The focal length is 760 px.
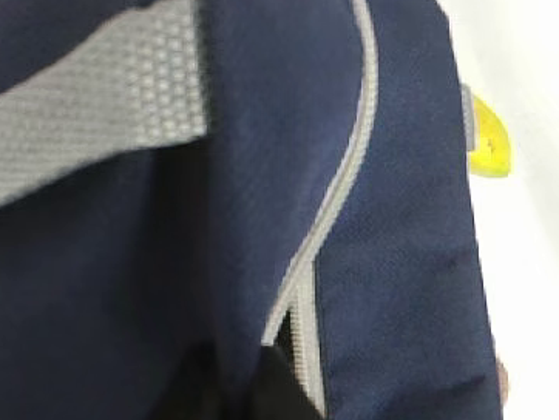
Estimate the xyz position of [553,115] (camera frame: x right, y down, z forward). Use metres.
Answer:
(0.183, -0.063, 0.529)

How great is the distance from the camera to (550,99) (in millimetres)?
528

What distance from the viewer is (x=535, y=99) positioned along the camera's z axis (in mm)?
521

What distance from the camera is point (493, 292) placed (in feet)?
1.601

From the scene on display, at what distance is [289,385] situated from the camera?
0.103 metres

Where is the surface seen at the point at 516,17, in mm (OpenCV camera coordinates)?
(153, -124, 514)

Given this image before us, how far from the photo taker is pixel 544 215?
0.519 m

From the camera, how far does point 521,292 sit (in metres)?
0.504

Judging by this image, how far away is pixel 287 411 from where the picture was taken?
0.095m

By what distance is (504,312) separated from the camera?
1.617 ft

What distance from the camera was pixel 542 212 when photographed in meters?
0.519

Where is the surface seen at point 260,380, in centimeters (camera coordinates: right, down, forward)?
(-0.3, 2.3, 10.3)
